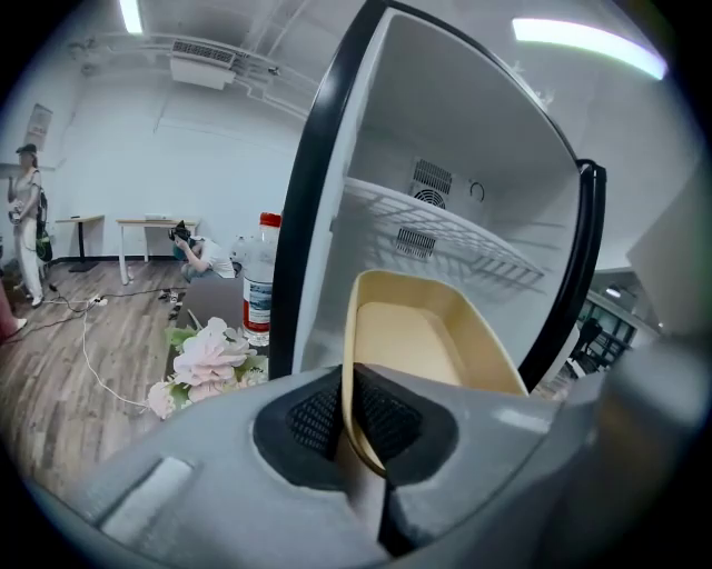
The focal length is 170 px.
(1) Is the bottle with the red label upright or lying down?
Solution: Upright
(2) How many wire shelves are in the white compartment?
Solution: One
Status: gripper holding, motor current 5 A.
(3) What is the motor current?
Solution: 5 A
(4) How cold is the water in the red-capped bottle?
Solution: I can't tell the water's temperature from a photo.
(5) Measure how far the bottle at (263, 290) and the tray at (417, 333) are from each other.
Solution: roughly 9 inches
